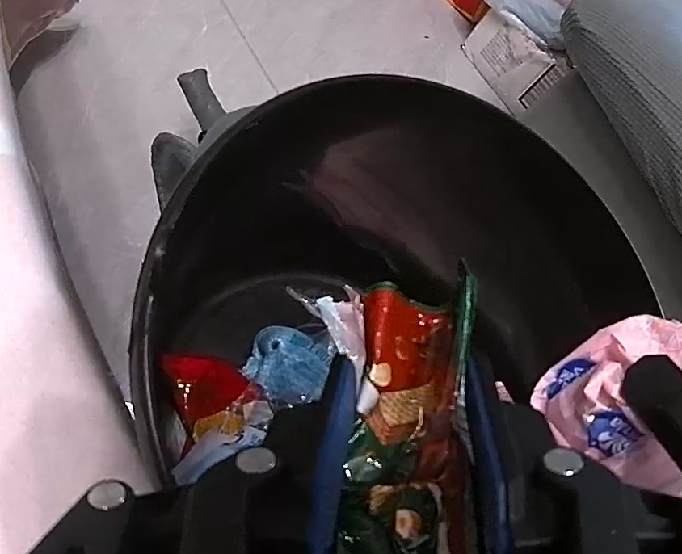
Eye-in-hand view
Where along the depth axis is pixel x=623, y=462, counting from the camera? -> Around 12.4 centimeters.
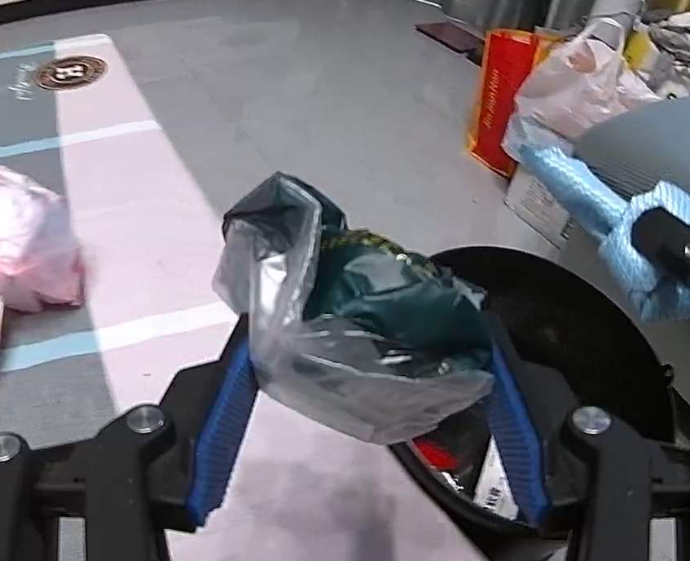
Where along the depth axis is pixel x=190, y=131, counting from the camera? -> Around 113.4 centimeters.
